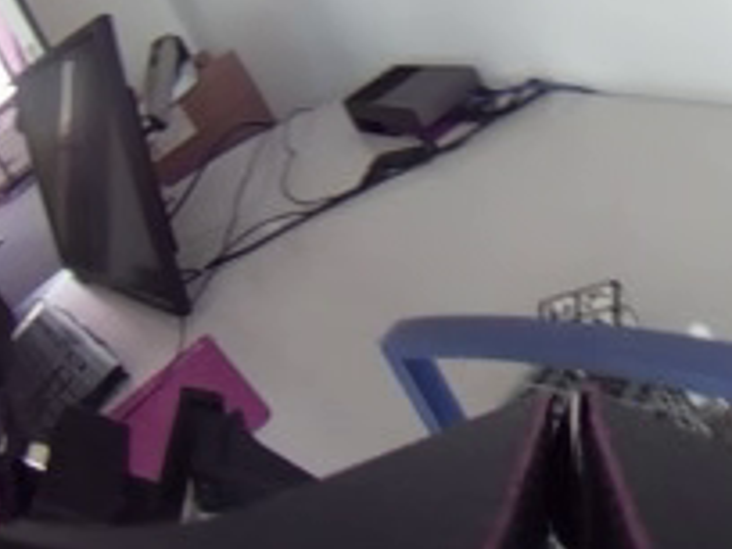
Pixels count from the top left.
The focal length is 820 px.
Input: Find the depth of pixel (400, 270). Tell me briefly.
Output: Roughly 85.9 centimetres from the viewpoint.
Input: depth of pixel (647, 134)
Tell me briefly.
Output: Roughly 81.3 centimetres.
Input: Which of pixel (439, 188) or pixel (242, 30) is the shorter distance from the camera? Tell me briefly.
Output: Closer: pixel (439, 188)
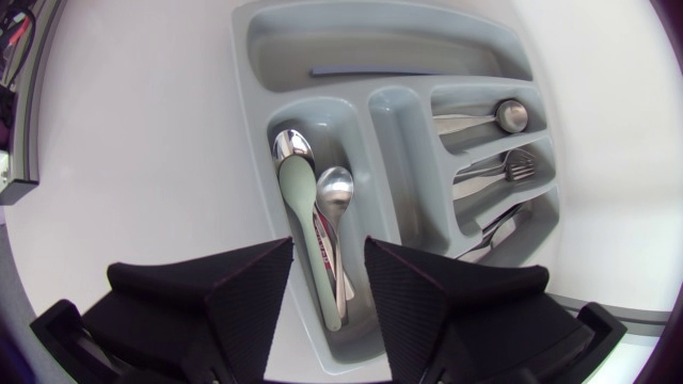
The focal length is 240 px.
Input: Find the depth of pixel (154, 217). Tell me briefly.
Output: Roughly 14.0 centimetres from the viewpoint.
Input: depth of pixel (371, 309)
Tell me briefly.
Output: Roughly 18.0 centimetres.
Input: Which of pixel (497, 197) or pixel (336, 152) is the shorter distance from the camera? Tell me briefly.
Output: Closer: pixel (336, 152)
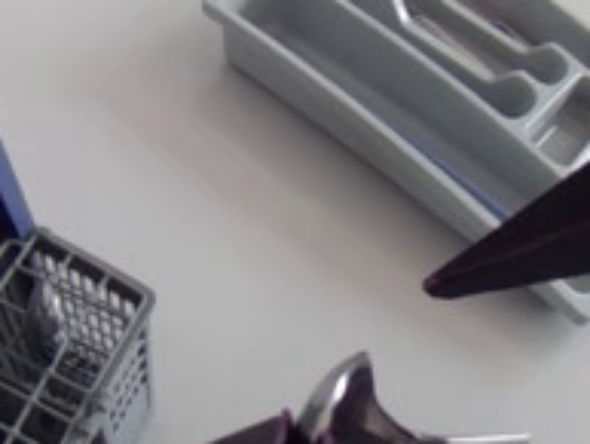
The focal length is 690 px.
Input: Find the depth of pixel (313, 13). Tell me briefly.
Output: Roughly 54.2 centimetres from the viewpoint.
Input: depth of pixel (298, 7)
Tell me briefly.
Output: Roughly 55.0 centimetres.
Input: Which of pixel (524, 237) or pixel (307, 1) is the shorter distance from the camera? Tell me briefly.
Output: Closer: pixel (524, 237)
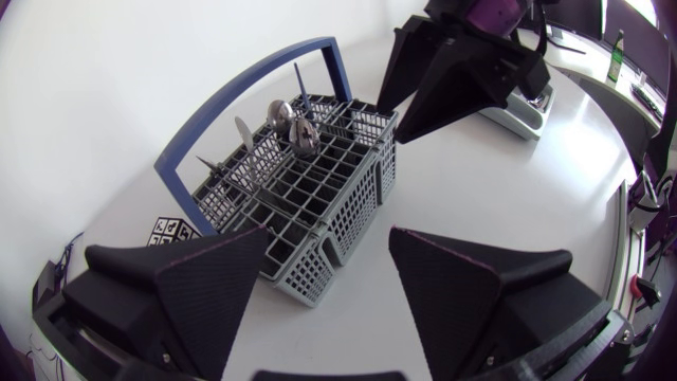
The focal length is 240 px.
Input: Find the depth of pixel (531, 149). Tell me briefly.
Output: Roughly 31.8 centimetres from the viewpoint.
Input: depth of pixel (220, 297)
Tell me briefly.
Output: Roughly 6.4 centimetres.
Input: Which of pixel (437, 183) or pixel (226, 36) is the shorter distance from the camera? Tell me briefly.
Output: Closer: pixel (437, 183)
